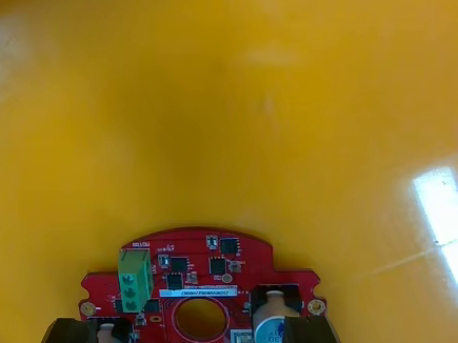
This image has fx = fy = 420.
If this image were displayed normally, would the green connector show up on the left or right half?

left

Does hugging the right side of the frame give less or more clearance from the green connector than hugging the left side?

more

